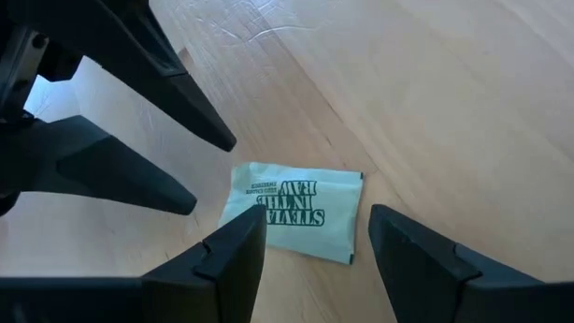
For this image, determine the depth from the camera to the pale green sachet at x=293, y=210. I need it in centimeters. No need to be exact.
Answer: 12 cm
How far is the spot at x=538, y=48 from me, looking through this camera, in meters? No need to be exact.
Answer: 0.09 m
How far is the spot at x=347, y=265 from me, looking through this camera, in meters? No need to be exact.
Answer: 0.10 m
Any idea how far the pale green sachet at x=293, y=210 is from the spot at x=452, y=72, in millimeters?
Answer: 75 mm
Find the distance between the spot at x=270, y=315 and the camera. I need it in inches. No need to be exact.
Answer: 4 in
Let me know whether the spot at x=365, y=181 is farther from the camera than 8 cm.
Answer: yes
